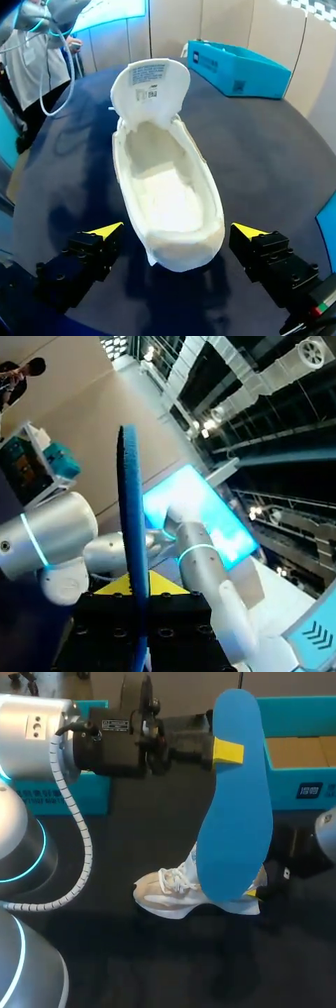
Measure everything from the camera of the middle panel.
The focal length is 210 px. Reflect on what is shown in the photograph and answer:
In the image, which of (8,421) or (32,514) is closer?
(32,514)

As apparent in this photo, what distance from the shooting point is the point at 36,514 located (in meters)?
0.288

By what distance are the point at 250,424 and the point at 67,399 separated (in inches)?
196.73

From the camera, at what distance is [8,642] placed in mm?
341

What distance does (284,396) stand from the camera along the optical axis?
3722 mm

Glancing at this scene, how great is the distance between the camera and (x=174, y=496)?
1.959 m

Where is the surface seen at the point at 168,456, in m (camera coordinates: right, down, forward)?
(0.005, -0.529, 2.304)

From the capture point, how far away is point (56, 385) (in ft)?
6.492

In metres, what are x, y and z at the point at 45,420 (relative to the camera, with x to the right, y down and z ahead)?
(-1.559, -1.066, 2.201)

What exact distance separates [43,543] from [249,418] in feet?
20.204

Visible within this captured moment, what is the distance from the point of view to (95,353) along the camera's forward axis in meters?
1.944

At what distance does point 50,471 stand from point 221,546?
1.654m

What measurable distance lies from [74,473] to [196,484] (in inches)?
47.76

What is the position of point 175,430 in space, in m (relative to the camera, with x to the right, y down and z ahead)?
(0.312, -2.862, 7.883)

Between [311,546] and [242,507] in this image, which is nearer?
[311,546]

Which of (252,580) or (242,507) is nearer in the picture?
(252,580)

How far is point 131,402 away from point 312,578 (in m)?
8.266

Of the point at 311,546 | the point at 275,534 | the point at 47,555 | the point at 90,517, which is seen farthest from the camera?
the point at 275,534

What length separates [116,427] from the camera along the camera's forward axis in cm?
228.6

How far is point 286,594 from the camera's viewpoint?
2385 mm

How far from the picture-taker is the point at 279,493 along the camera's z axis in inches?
244.20

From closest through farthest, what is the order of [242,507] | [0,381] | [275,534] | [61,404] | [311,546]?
[0,381] → [61,404] → [311,546] → [275,534] → [242,507]

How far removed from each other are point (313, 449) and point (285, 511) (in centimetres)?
286.5
